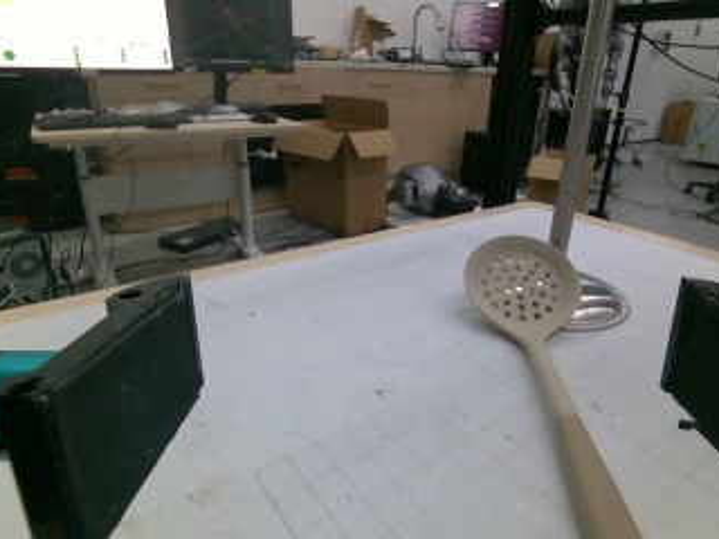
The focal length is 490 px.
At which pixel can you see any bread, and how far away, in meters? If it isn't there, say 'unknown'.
unknown
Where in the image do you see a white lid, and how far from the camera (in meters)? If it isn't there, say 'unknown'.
unknown
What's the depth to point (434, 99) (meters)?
3.15
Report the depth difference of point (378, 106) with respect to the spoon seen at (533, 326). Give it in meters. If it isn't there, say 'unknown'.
2.04
